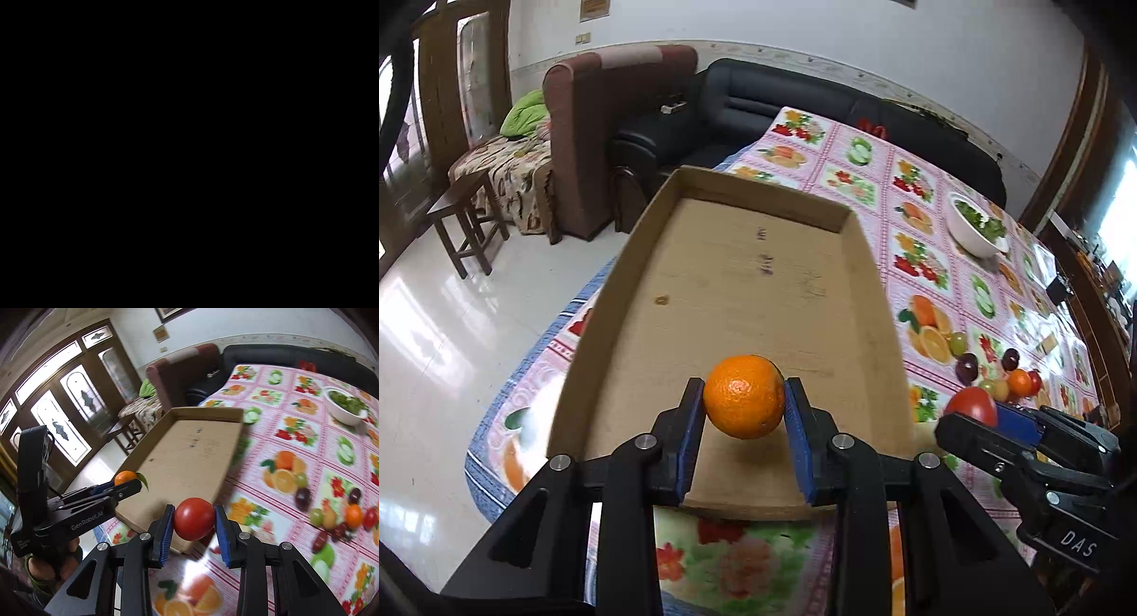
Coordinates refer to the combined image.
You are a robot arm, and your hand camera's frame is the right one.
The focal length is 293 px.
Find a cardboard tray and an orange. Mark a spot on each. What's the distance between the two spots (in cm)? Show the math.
Cardboard tray: at (644, 246), depth ≈ 23.7 cm
Orange: at (743, 397), depth ≈ 10.1 cm
Difference in the image plane ≈ 12.1 cm
Depth difference = 23.7 − 10.1 = 13.6 cm
Straight-line distance = √(difference in the image plane² + depth difference²) = √(12.1² + 13.6²) = 18.2 cm
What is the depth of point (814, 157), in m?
0.456
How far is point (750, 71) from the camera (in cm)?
117.4
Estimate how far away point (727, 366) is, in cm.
11.0
